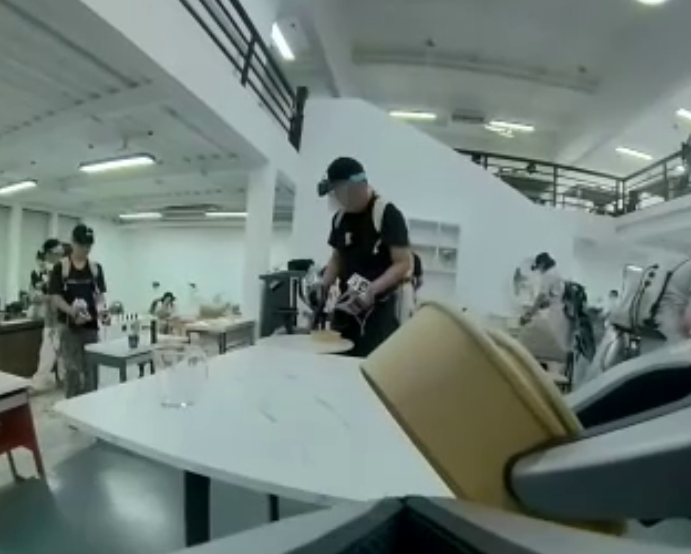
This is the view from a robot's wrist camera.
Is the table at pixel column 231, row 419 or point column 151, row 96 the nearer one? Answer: table at pixel column 231, row 419
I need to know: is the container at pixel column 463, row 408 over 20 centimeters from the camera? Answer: nope
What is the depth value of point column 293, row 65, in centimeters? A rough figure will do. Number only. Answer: 622
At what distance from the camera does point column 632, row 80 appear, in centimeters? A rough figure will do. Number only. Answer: 472
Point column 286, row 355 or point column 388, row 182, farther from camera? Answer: point column 388, row 182
